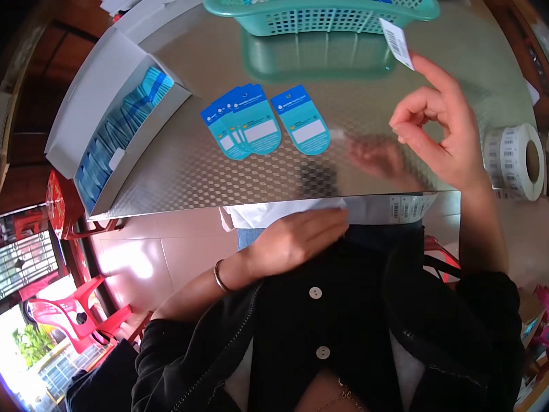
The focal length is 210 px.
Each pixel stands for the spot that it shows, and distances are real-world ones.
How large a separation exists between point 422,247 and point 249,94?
42.2cm

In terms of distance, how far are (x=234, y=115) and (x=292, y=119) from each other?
2.99 inches

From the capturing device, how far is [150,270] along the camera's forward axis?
1.025 meters

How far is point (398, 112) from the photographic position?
0.468 feet

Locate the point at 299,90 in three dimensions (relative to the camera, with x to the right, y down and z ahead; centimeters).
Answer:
(3.1, -15.2, 24.7)

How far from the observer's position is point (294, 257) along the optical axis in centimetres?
24.2

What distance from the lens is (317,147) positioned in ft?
0.837

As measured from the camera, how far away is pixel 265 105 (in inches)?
9.93

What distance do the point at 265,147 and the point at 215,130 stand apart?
0.074 metres

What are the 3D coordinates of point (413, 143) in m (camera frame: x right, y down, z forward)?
(0.110, -0.051, 0.136)

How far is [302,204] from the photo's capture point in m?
0.335

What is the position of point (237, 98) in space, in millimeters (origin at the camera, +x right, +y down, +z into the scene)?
(-50, -142, 251)

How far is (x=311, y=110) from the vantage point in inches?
9.79

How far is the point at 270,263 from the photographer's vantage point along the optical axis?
26.1 centimetres

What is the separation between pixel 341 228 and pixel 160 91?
323 mm

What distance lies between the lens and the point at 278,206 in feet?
1.191

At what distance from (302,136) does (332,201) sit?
12.4 cm

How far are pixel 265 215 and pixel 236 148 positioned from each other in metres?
0.147
